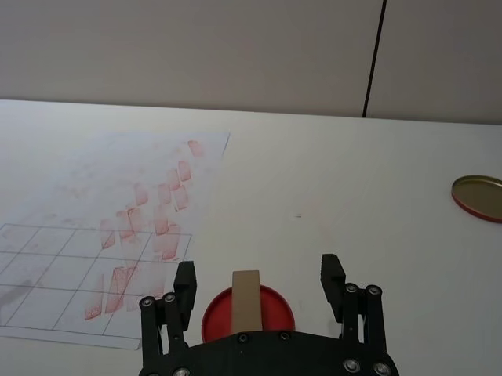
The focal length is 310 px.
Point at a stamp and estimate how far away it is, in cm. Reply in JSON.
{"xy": [245, 301], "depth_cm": 19.8}
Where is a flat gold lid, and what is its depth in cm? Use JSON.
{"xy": [478, 196], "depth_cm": 31.7}
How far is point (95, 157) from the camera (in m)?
0.402
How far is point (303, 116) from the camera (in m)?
0.454
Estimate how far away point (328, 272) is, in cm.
16.3
